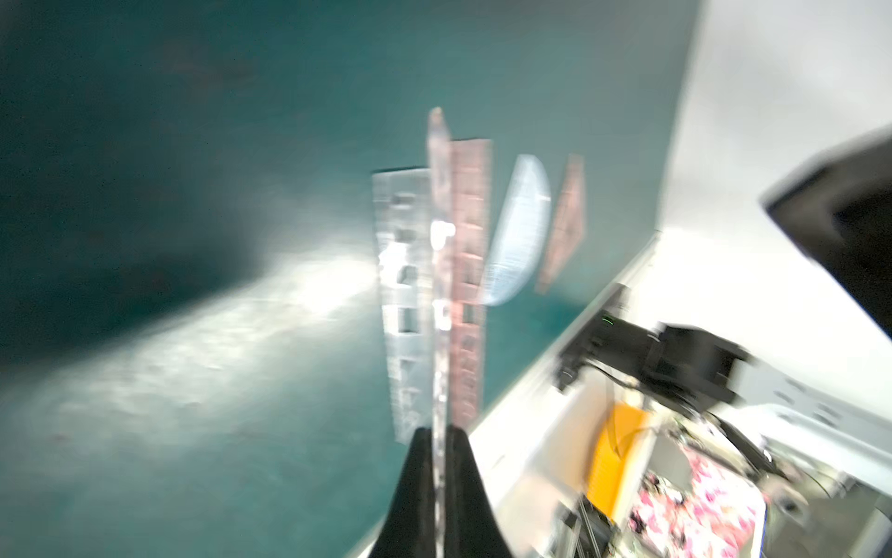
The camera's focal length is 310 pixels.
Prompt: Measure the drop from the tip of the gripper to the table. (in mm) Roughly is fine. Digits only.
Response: 78

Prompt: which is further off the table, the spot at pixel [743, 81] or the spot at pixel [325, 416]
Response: spot at pixel [743, 81]

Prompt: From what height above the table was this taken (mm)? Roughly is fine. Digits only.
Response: 127

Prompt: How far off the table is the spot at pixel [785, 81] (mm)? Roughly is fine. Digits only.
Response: 104

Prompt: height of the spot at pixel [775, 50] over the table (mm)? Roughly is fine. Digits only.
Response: 83

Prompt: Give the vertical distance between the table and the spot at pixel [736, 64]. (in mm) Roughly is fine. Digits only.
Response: 46

